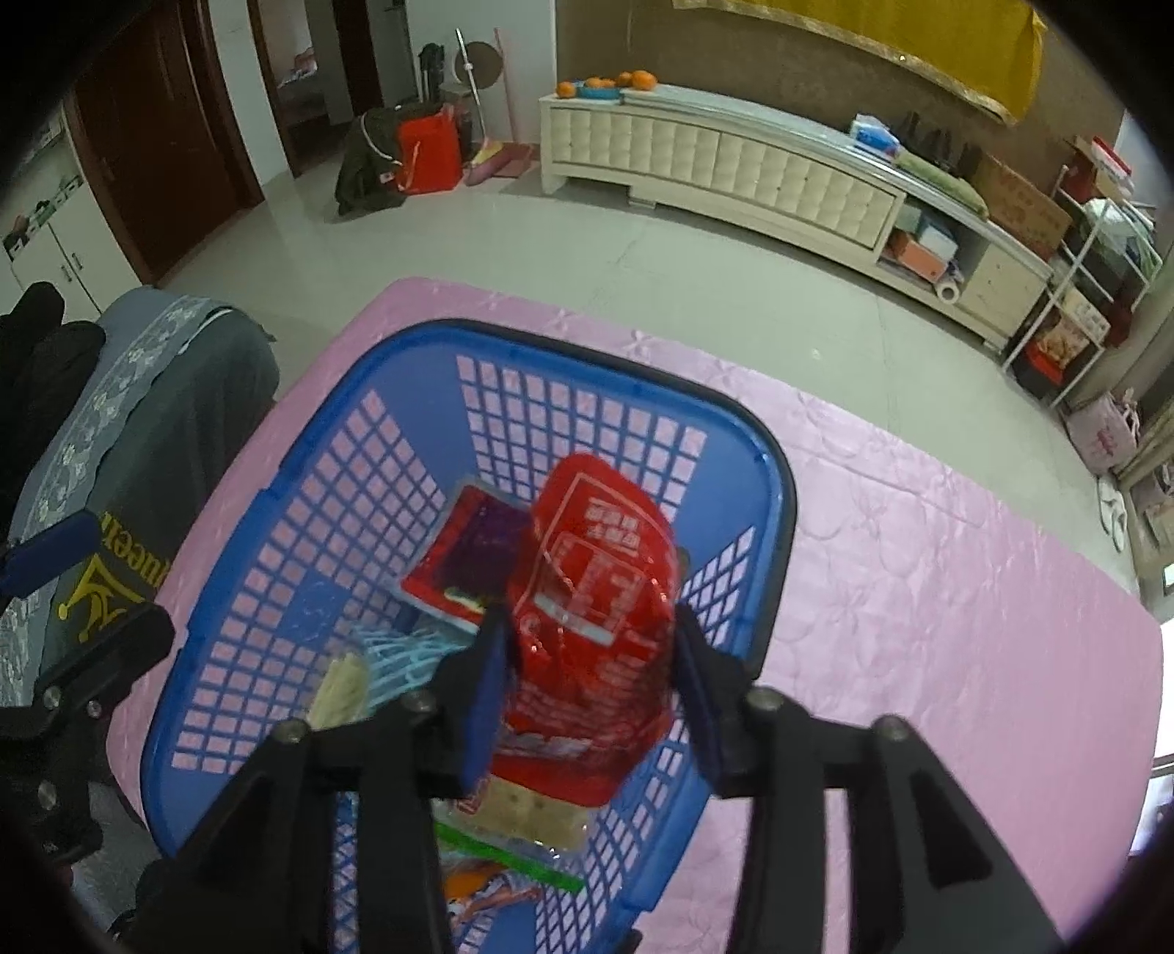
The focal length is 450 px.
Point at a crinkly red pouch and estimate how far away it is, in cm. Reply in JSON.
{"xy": [593, 591], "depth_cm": 10.6}
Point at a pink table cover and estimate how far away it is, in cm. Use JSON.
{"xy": [927, 604], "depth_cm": 24.3}
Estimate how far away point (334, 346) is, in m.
0.346
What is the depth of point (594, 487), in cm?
12.0
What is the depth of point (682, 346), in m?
0.341
